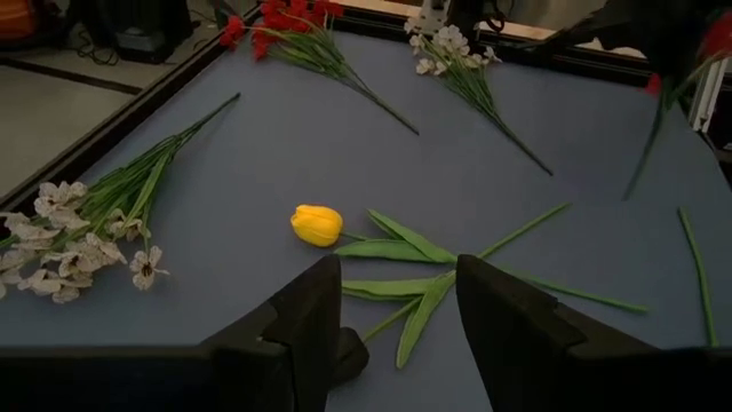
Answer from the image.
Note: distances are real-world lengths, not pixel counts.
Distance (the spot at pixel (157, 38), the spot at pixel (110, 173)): 222.5 cm
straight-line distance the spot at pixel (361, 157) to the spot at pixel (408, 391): 26.0 cm
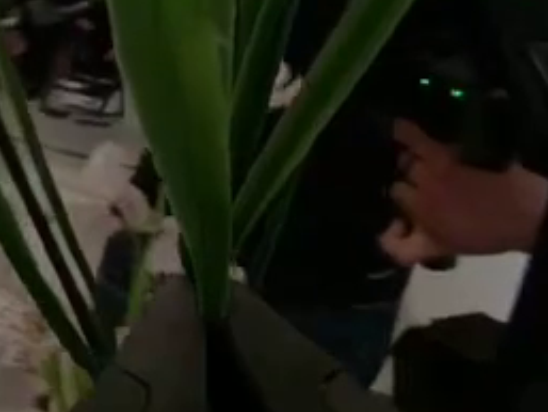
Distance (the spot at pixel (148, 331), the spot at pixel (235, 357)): 1.1 cm
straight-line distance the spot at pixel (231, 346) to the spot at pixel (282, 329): 0.7 cm
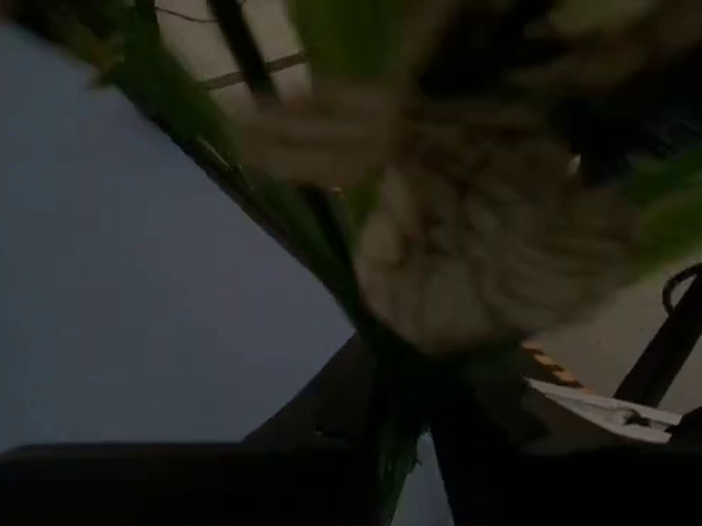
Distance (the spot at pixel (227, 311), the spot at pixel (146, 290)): 5.5 cm
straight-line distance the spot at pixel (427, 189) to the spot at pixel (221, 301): 27.4 cm
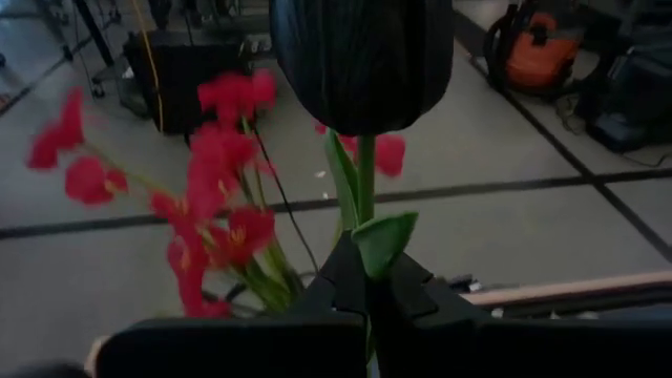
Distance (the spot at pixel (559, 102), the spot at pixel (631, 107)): 56.0 cm
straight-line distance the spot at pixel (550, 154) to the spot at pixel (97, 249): 247.1 cm
